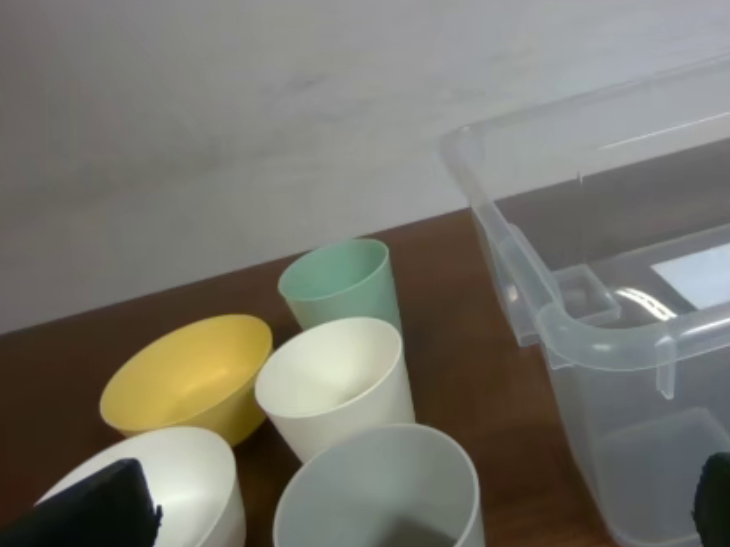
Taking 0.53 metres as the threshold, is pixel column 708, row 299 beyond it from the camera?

no

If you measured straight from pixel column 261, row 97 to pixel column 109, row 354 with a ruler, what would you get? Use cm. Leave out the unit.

28.2

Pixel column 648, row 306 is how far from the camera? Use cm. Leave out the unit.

37.5

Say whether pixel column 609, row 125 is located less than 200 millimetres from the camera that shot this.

no

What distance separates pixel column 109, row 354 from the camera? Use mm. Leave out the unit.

562

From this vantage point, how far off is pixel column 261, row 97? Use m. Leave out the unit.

0.569

